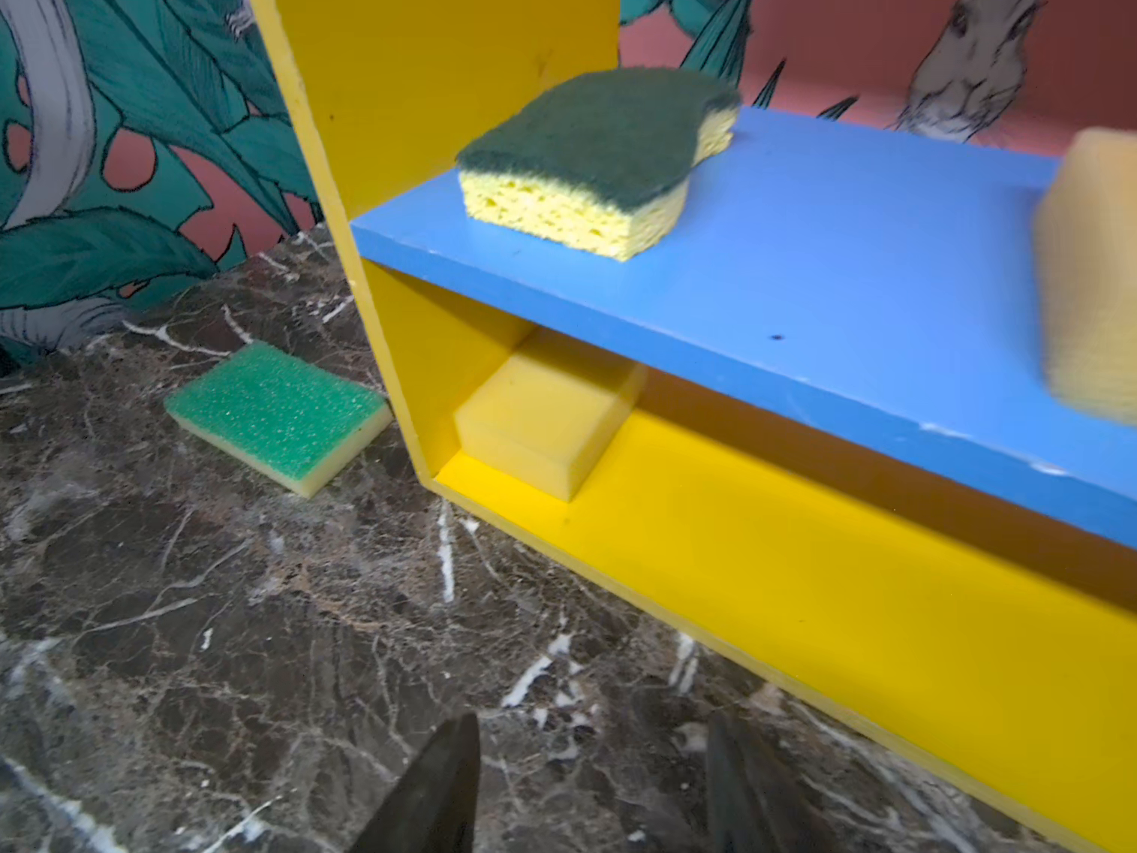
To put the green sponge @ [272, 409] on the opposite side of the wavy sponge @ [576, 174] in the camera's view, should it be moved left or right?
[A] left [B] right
[B]
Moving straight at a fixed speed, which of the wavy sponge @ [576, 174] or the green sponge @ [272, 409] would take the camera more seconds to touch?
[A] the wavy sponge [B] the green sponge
[B]
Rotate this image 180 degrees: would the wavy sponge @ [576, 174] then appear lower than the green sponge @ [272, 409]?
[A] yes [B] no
[A]
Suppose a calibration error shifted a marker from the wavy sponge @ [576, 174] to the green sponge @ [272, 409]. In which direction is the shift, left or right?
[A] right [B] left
[B]
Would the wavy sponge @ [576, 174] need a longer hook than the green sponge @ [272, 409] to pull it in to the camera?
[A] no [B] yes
[A]
